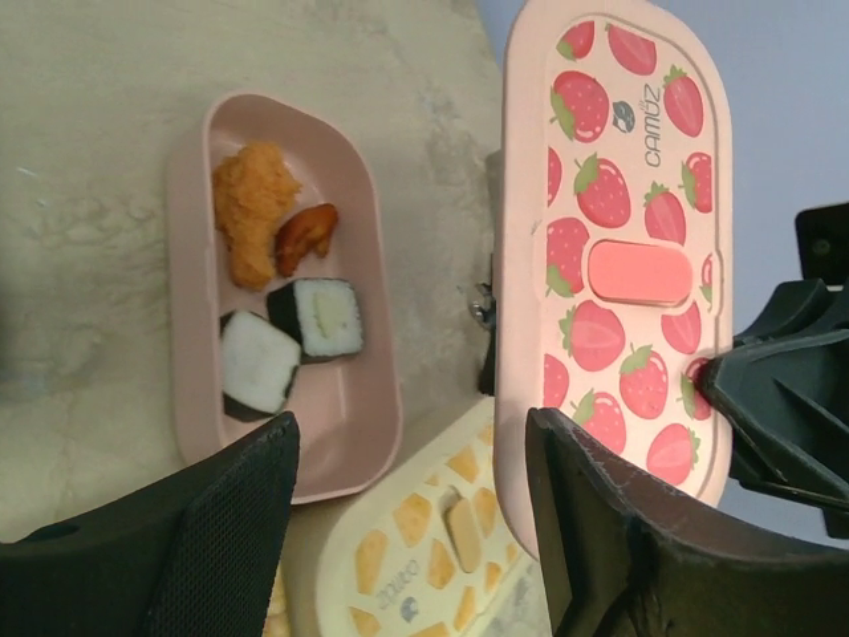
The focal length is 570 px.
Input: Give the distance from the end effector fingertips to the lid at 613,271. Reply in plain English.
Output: The separation between the fingertips and the lid at 613,271 measures 77 mm.
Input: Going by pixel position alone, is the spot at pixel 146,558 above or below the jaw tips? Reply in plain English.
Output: The spot at pixel 146,558 appears below the jaw tips in the frame.
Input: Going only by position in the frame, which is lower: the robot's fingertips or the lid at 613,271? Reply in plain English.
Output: The robot's fingertips are lower in the frame.
